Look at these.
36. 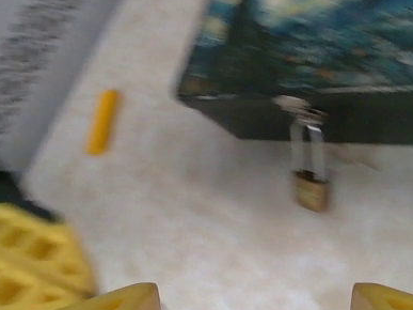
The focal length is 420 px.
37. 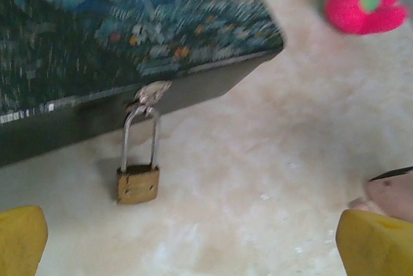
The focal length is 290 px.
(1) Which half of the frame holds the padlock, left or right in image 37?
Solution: Left.
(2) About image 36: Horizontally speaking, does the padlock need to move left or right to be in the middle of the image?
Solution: Left.
